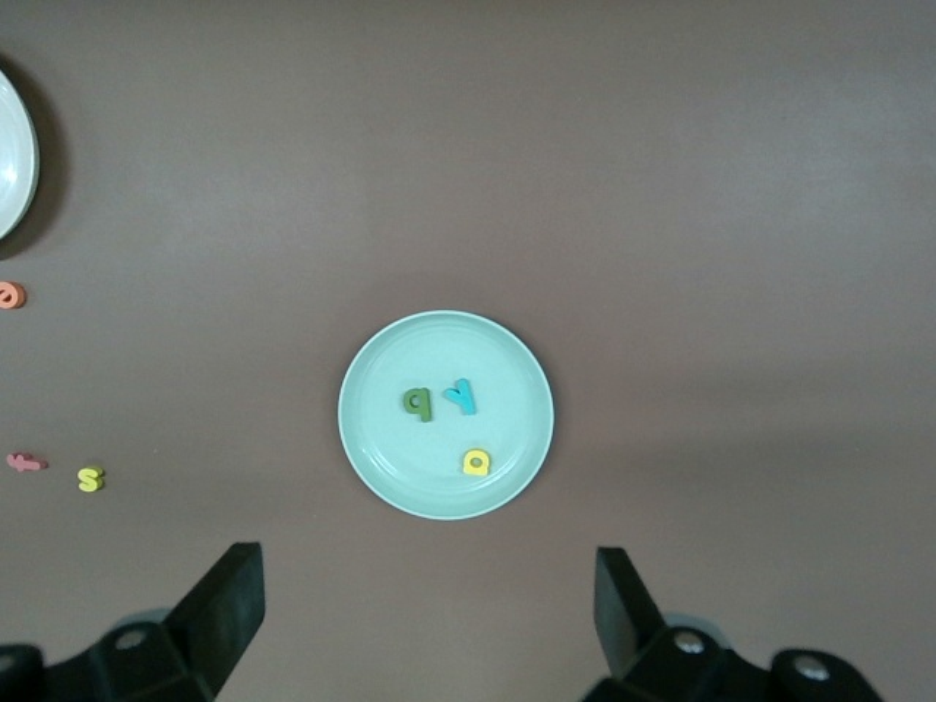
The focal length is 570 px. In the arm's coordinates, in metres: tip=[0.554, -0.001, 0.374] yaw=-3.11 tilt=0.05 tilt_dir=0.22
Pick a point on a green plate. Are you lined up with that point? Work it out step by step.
Green plate: at (389, 461)
Spot straight below the gripper: (474, 367)
Offset right in the picture: about -0.084 m
Offset up in the picture: about -0.091 m
Picture right, in the arm's axes = (cos(yaw), sin(yaw)) = (cos(-3.11), sin(-3.11)) = (-1.000, -0.032)
Picture up, in the arm's axes = (-sin(yaw), cos(yaw)) = (0.032, -1.000)
Move = offset right * picture right + offset up * picture up = -0.084 * (-1.000, -0.032) + (-0.091) * (0.032, -1.000) = (0.081, 0.094) m
New position = tip + move = (0.554, -0.001) + (0.081, 0.094) = (0.635, 0.093) m
Length of the move = sqrt(0.081^2 + 0.094^2) = 0.124 m
Lined up (within 0.02 m)? 0.124 >= 0.02, so no
